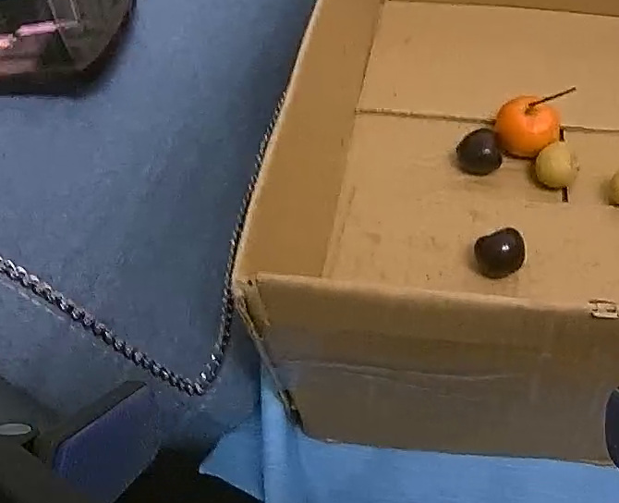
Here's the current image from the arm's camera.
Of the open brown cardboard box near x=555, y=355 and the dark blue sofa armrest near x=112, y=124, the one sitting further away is the dark blue sofa armrest.
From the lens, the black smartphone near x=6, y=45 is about three hundred sixteen millimetres away.
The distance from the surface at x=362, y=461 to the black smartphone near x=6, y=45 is two hundred seventy-nine millimetres.
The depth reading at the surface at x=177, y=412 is three hundred seventeen millimetres.
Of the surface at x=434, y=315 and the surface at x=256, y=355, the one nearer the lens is the surface at x=434, y=315.
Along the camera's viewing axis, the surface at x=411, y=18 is four hundred ninety-nine millimetres out.
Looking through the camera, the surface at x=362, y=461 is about three hundred forty-one millimetres away.
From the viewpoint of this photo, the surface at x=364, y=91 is four hundred fifty-nine millimetres away.
